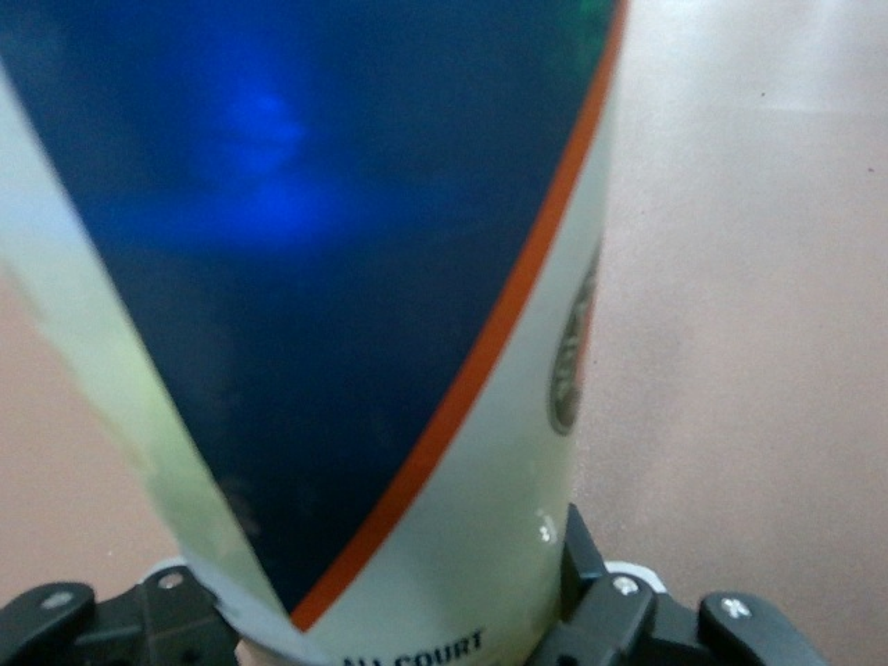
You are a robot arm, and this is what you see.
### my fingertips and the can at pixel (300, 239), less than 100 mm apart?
No

